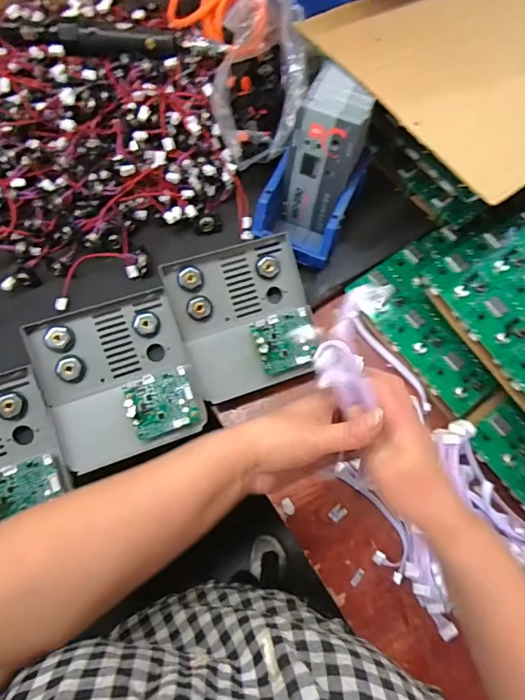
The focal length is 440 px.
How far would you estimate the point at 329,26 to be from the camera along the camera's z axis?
52.3 centimetres

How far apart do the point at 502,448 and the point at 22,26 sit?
2.538ft

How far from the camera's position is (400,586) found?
0.466m

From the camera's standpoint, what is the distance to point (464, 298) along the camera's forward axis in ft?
1.636

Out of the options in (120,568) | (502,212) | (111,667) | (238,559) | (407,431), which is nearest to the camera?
(111,667)

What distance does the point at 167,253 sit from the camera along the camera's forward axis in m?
0.565

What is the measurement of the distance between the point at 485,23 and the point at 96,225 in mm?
590

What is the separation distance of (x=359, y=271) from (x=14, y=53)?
1.692ft

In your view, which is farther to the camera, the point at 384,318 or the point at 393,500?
the point at 384,318

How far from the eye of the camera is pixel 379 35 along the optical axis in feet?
1.751

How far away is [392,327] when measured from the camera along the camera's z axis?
54.2cm

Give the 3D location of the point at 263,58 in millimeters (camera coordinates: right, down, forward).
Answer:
(4, -411, 608)

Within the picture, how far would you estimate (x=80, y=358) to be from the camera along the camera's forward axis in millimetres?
500

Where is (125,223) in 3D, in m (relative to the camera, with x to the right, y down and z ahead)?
(-0.170, -0.160, 0.559)

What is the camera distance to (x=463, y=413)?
501 mm

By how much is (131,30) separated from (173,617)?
666 mm

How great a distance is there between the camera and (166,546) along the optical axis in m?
0.284

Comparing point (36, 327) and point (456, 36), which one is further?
point (456, 36)

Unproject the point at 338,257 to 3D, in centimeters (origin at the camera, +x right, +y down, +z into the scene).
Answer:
(10.4, -12.7, 58.4)

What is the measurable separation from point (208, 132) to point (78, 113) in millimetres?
156

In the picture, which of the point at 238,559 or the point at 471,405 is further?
the point at 238,559

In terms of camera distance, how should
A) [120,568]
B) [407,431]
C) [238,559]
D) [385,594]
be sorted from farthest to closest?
[238,559]
[385,594]
[407,431]
[120,568]

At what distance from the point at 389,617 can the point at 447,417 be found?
225mm
